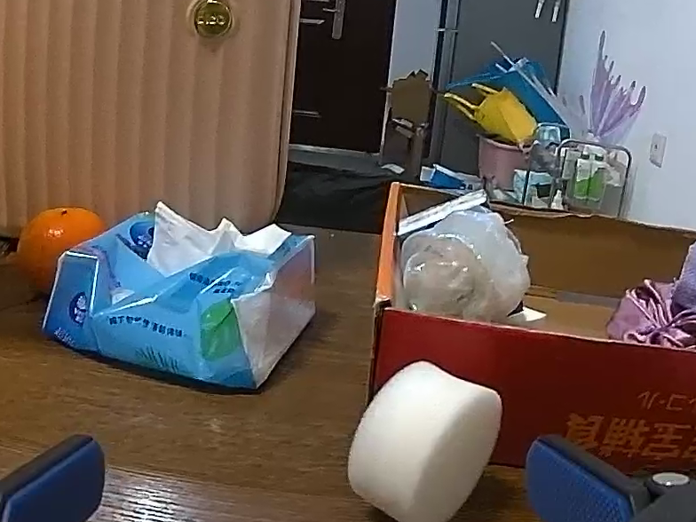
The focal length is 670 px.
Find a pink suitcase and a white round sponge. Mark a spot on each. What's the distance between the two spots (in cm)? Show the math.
Pink suitcase: pixel (108, 76), depth ≈ 41.6 cm
White round sponge: pixel (423, 445), depth ≈ 21.4 cm
Difference across the image ≈ 25.9 cm
Depth difference = 41.6 - 21.4 = 20.2 cm
Total distance = √(difference across the image² + depth difference²) = √(25.9² + 20.2²) = 32.8 cm
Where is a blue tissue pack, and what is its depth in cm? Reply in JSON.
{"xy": [188, 307], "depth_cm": 32.7}
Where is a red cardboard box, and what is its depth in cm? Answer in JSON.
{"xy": [632, 423], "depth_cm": 26.5}
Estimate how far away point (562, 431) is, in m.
0.272
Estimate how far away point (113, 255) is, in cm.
35.9
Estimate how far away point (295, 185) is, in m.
1.291
